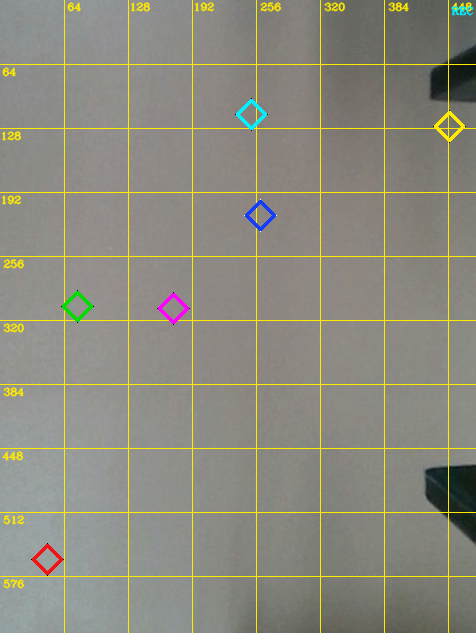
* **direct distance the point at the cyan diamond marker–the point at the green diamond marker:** 22.8 centimeters.
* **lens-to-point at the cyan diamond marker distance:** 54.0 centimeters.
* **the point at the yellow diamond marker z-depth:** 58.1 centimeters.
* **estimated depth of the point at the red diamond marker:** 54.1 centimeters.
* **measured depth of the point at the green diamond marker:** 52.5 centimeters.
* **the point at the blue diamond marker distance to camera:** 55.0 centimeters.
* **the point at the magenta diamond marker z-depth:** 54.2 centimeters.
